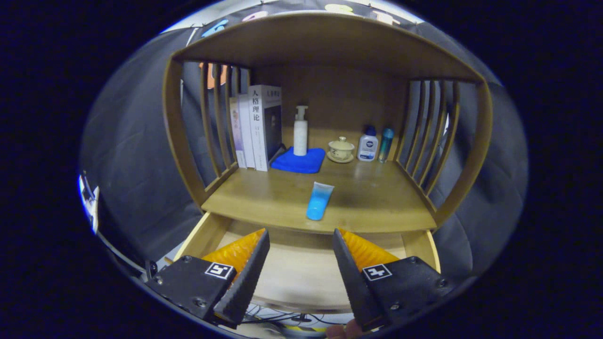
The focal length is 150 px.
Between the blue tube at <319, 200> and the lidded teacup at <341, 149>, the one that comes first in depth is the blue tube.
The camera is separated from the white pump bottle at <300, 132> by 46.6 centimeters.
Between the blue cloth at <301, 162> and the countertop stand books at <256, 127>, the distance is 17.2 centimeters.
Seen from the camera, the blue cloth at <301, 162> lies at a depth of 44.3 centimeters.
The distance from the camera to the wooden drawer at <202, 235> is 24.2 centimeters.
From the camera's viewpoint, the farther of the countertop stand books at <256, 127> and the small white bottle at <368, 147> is the small white bottle.
